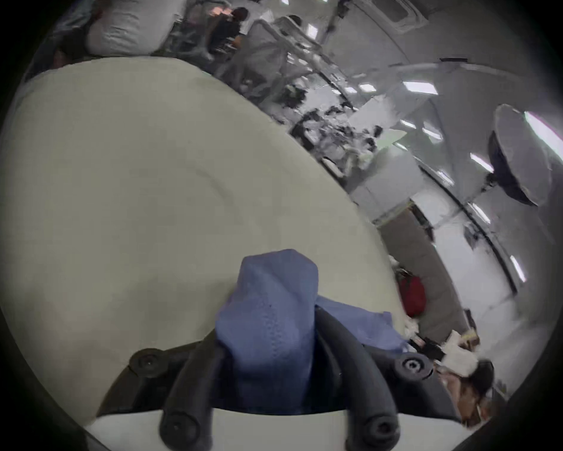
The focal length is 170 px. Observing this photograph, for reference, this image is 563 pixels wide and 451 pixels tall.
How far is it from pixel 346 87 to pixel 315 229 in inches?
316.78

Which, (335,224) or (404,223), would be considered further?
(404,223)

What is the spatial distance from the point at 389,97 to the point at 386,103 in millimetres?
292

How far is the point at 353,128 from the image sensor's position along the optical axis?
240.3cm

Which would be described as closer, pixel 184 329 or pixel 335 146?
pixel 184 329

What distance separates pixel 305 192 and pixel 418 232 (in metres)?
1.083

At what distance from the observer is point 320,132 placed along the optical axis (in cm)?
348.5

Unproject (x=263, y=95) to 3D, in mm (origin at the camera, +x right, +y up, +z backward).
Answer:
(-141, 1006, -1063)

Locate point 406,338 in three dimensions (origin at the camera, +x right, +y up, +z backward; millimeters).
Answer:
(592, -536, -539)

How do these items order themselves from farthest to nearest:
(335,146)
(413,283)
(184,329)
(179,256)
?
(335,146), (413,283), (179,256), (184,329)

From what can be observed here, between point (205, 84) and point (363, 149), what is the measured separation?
2.848 m

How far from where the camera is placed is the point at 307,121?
333.4 centimetres

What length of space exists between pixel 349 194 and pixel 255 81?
9.414 feet

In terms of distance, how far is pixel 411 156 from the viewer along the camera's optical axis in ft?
8.224

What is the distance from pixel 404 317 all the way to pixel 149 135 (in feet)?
3.986

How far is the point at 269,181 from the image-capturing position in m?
0.396

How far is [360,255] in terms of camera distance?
607mm

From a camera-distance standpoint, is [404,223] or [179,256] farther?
[404,223]

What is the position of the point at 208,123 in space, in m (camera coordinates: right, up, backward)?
(-0.182, 0.253, -0.349)

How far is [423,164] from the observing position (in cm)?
610.5

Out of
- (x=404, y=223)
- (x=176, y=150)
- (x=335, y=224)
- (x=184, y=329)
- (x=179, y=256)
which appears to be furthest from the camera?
(x=404, y=223)

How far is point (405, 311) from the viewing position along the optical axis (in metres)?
0.728

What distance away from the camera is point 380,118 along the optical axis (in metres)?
4.432
